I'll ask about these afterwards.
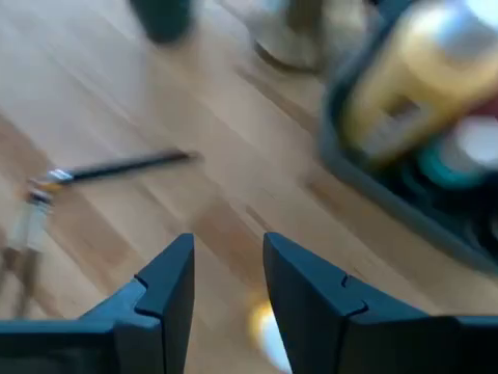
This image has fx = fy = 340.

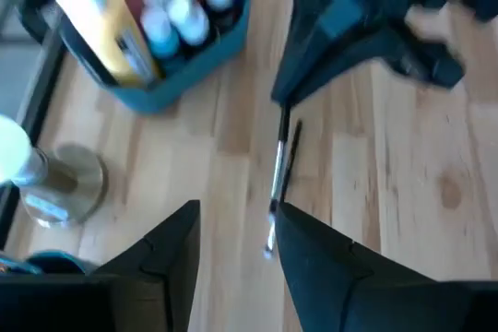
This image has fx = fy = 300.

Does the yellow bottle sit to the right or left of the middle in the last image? Left.
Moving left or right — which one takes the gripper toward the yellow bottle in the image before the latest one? Right.
